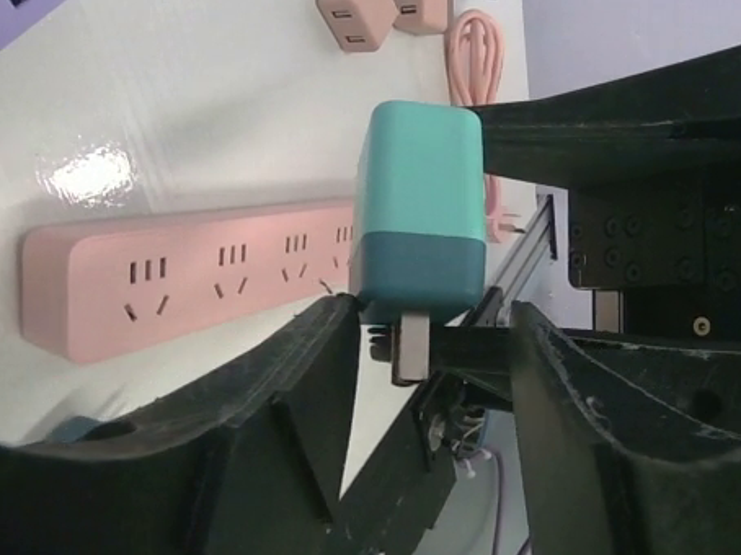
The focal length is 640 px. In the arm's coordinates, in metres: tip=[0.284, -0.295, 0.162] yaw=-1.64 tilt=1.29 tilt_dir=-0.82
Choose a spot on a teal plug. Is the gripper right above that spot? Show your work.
Teal plug: at (420, 248)
Where the gripper would land: (61, 268)
Offset right in the picture ≈ -0.015 m, after correcting for the viewing angle (in raw pixels, the point is right of the landing spot)
Offset up in the picture ≈ 0.016 m
Picture right, in the arm's axes = (cos(yaw), sin(yaw)) = (cos(-1.64), sin(-1.64)) = (-0.069, -0.998)
Picture up, in the arm's axes = (-sin(yaw), cos(yaw)) = (0.998, -0.069)
Move = offset right × picture right + offset up × picture up = -0.015 × (-0.069, -0.998) + 0.016 × (0.998, -0.069) = (0.017, 0.014) m
Goal = tip + move = (0.284, -0.295) + (0.017, 0.014) = (0.301, -0.281) m
Distance to move = √(0.017² + 0.014²) = 0.022 m
Lined up (within 0.02 m)? 0.022 ≥ 0.02, so no
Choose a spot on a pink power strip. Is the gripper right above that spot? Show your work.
Pink power strip: at (111, 288)
Where the gripper would land: (61, 268)
Offset right in the picture ≈ 0.016 m
Offset up in the picture ≈ -0.009 m
Picture right, in the arm's axes = (cos(yaw), sin(yaw)) = (cos(-1.64), sin(-1.64)) = (-0.069, -0.998)
Picture up, in the arm's axes = (-sin(yaw), cos(yaw)) = (0.998, -0.069)
Move = offset right × picture right + offset up × picture up = 0.016 × (-0.069, -0.998) + (-0.009) × (0.998, -0.069) = (-0.010, -0.015) m
Goal = tip + move = (0.284, -0.295) + (-0.010, -0.015) = (0.274, -0.310) m
Distance to move = √((-0.010)² + (-0.015)²) = 0.018 m
Lined up (within 0.02 m)? 0.018 < 0.02, so yes
